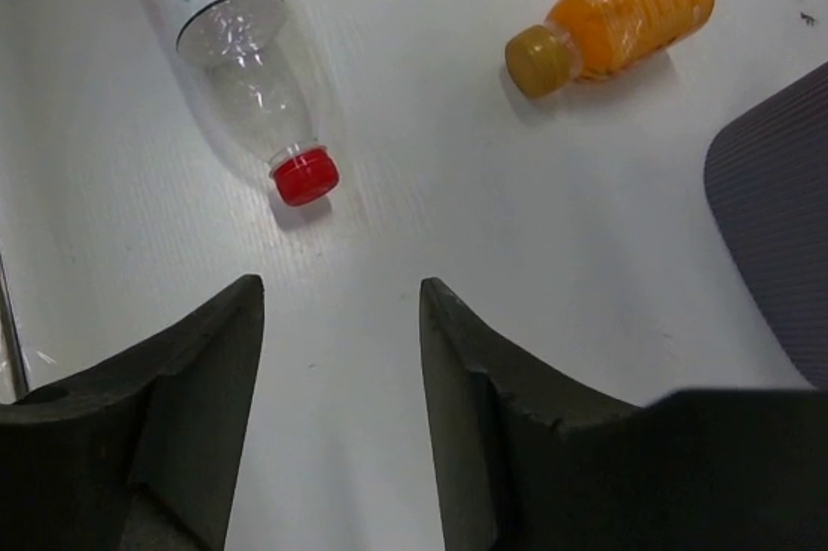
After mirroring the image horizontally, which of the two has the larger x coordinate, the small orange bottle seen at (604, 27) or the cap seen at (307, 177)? the cap
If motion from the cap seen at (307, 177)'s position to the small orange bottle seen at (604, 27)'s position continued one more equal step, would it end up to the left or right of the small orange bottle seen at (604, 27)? right
